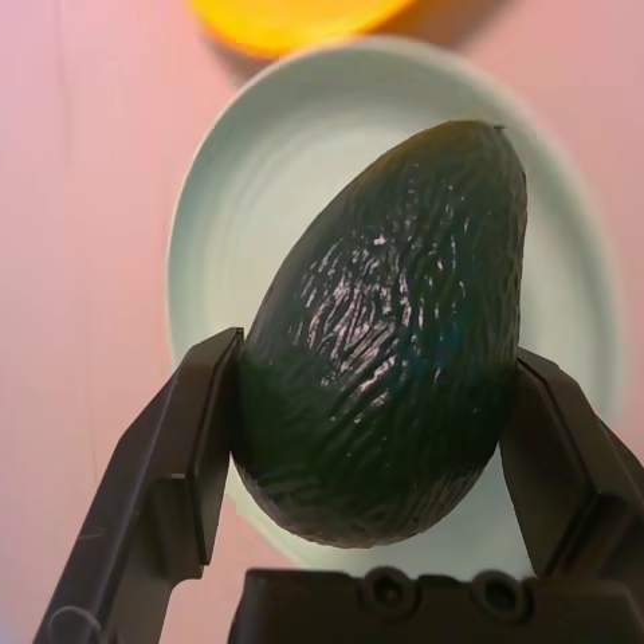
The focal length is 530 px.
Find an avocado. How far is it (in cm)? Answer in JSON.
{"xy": [377, 365], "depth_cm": 9.0}
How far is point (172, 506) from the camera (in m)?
0.08
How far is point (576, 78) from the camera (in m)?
0.14
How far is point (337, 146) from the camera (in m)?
0.19
